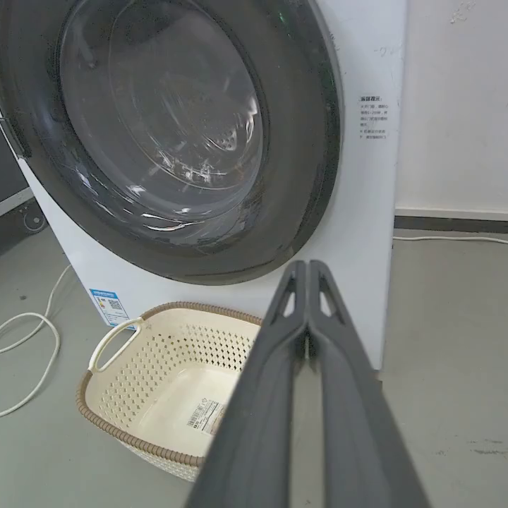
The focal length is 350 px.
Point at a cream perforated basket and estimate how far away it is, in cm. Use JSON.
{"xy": [154, 397], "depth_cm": 64.7}
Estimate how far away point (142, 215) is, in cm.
55.0
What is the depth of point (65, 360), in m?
0.756
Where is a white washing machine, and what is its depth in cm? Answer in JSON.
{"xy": [198, 113], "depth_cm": 46.9}
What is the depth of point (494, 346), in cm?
68.6
